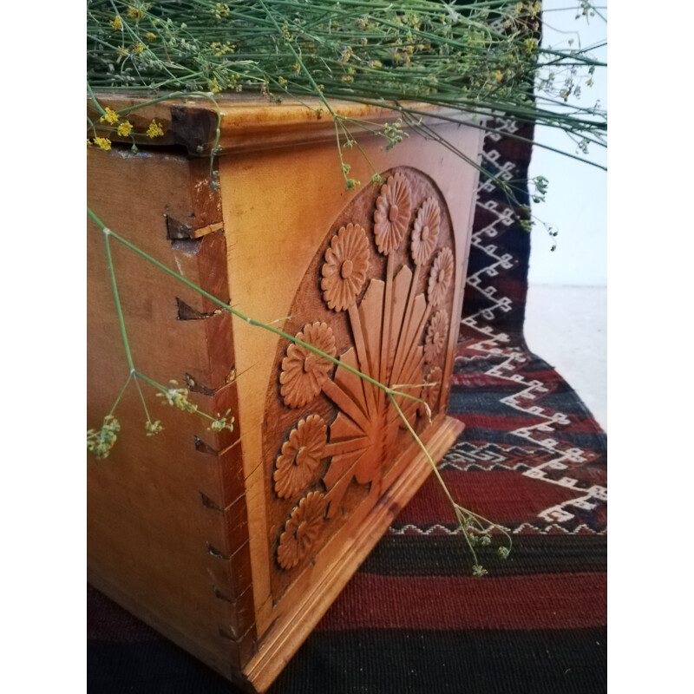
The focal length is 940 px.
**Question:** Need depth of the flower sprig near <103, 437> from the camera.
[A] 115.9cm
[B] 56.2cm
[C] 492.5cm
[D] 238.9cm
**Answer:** [B]

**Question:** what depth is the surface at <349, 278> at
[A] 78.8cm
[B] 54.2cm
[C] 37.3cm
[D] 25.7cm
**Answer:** [A]

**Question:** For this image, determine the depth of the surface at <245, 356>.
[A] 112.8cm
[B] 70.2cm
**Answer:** [B]

